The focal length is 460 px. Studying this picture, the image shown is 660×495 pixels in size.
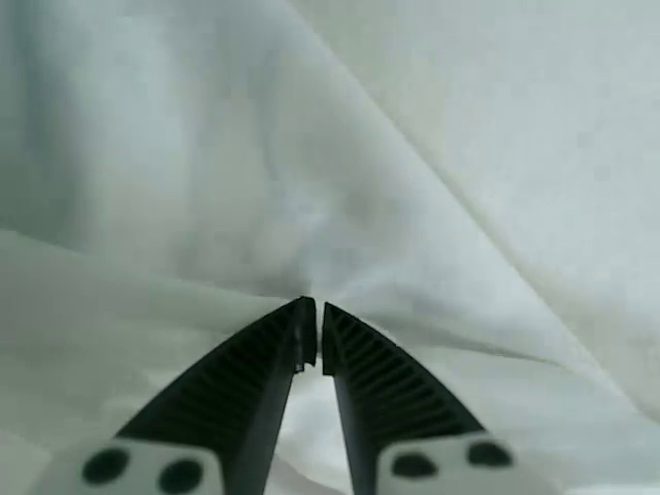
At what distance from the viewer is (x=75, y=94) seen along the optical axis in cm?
11.6

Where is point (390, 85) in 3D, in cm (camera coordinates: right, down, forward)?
(1.3, -4.2, 11.9)

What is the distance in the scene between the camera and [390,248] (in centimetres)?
13.1

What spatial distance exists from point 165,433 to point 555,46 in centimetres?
12.1

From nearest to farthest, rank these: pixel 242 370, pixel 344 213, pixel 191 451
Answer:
pixel 191 451 < pixel 242 370 < pixel 344 213

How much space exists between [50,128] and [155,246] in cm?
4.0

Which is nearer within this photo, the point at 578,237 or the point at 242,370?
the point at 242,370

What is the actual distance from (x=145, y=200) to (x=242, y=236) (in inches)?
1.09

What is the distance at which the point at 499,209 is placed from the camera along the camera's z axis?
131 mm

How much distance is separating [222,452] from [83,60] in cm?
9.7

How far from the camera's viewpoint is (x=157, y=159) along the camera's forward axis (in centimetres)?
12.5

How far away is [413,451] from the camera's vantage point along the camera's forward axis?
0.077m

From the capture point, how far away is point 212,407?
0.090 meters

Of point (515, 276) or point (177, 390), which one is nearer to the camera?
point (177, 390)

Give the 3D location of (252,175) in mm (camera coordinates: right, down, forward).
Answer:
(-24, -20, 126)

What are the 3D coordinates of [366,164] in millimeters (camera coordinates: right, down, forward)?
(7, -22, 123)

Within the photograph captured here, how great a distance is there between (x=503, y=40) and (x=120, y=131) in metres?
0.099

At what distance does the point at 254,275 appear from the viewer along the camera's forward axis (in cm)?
13.6

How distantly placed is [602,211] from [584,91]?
0.033 metres

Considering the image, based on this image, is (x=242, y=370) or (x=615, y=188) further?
(x=615, y=188)

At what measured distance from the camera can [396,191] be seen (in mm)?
125

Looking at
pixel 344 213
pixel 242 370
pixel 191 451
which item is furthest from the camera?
pixel 344 213

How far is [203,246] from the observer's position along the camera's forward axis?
133mm
